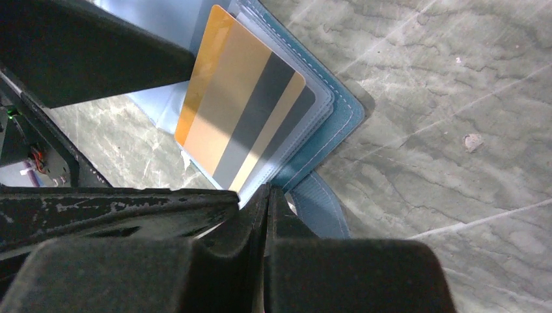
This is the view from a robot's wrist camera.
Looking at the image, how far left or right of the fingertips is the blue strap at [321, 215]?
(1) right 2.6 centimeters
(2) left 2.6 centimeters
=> (1)
